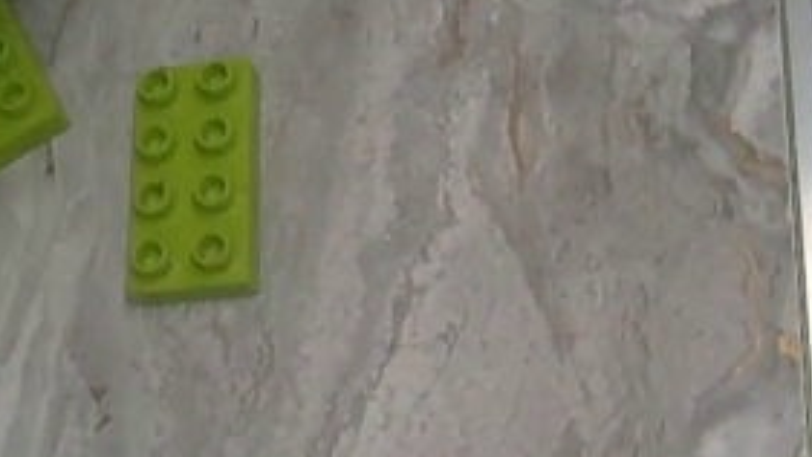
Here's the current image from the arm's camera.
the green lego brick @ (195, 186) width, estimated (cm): 3.4
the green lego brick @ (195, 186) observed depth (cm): 28.1
